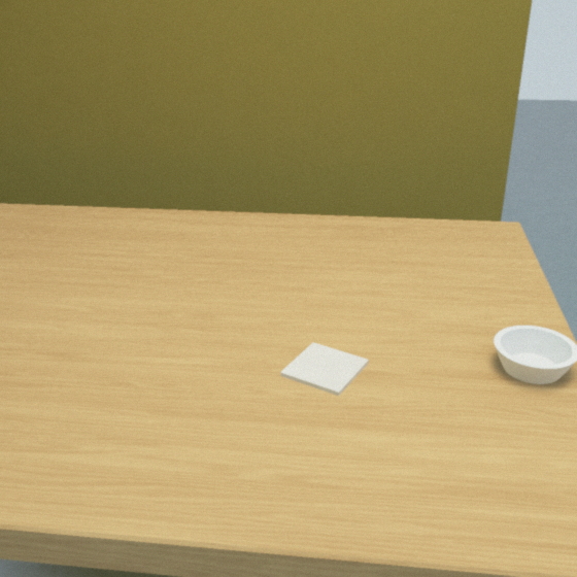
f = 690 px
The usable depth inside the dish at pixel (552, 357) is 18 millimeters.
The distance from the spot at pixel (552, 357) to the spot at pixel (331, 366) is 180 millimeters.
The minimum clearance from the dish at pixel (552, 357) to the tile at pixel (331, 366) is 100 millimeters.
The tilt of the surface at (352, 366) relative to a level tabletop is 1°.
